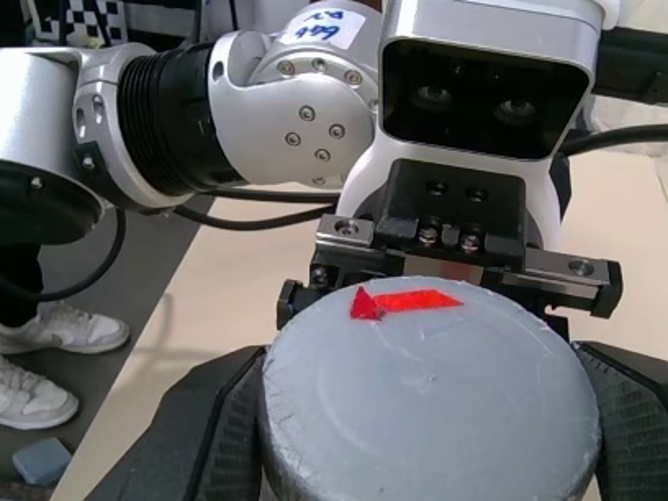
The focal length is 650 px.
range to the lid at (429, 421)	8.2 cm
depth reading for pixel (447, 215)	15.9 cm
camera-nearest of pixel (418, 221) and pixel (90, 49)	Pixel (418, 221)
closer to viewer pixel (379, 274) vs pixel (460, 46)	Pixel (460, 46)
